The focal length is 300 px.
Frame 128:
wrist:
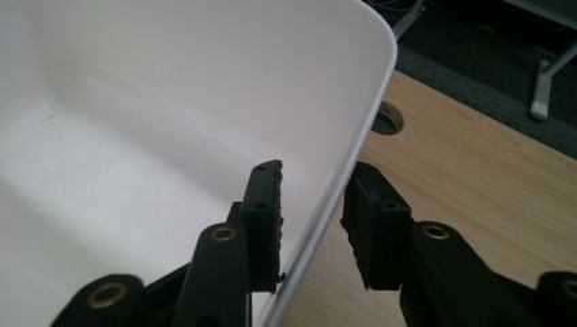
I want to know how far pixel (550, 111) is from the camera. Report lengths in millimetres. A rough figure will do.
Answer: 1435 millimeters
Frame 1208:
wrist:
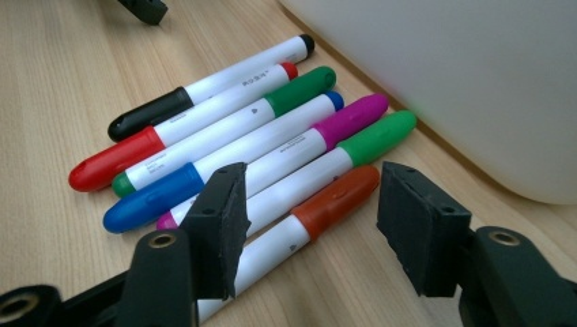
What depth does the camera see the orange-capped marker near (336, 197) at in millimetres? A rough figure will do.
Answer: 135 millimeters
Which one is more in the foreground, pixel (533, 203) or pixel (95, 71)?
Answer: pixel (533, 203)
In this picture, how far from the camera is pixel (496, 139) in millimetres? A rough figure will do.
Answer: 129 millimeters
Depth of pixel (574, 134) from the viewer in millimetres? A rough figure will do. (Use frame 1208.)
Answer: 102 millimeters
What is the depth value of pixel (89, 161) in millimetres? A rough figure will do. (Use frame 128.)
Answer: 228 millimeters
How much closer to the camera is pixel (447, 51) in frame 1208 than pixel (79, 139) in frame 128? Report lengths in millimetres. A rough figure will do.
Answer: 113 millimeters
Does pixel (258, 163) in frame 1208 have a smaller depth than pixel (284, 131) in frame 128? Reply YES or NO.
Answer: YES
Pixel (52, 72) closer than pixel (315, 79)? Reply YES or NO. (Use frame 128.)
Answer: NO
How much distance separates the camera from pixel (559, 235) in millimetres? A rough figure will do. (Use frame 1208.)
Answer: 139 millimeters
